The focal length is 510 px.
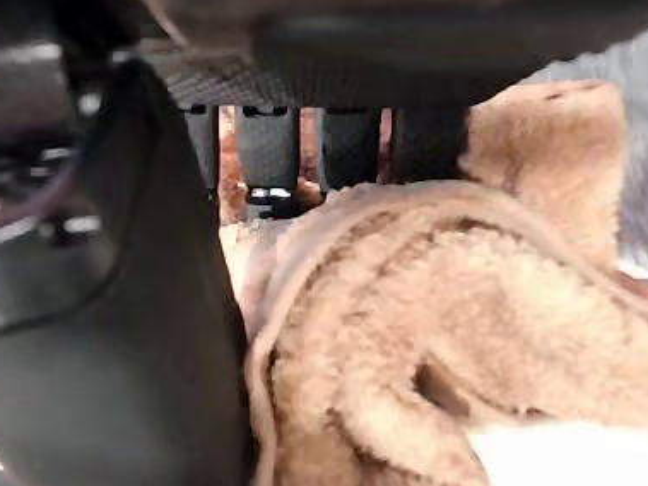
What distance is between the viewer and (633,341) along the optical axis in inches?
3.28

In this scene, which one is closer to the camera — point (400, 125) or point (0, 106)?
point (0, 106)

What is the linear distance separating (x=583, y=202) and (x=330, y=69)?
5.8 cm

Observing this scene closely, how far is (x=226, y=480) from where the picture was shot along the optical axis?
7.8cm

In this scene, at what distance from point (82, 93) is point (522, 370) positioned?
0.072 meters

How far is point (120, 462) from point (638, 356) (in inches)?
3.13

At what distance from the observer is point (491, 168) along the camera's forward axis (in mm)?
97

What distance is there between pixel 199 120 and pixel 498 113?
6.1 cm

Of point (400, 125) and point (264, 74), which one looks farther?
point (400, 125)

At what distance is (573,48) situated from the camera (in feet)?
0.193

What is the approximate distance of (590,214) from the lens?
0.319 ft

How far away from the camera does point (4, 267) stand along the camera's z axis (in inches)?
2.04

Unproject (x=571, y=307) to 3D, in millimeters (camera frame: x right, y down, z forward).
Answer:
(37, 10, 81)

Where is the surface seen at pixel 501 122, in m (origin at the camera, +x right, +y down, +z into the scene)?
(0.032, -0.022, 0.096)

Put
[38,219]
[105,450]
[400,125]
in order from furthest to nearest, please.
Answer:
1. [400,125]
2. [105,450]
3. [38,219]

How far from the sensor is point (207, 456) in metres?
0.077

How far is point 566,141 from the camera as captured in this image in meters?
0.096

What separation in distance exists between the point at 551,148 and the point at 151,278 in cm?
7.4

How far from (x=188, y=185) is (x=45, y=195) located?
2.0 cm

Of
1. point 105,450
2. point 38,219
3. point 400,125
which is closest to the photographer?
point 38,219

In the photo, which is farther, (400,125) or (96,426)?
(400,125)

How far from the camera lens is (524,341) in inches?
3.21

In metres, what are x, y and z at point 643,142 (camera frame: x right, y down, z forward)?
(0.287, -0.091, 0.481)
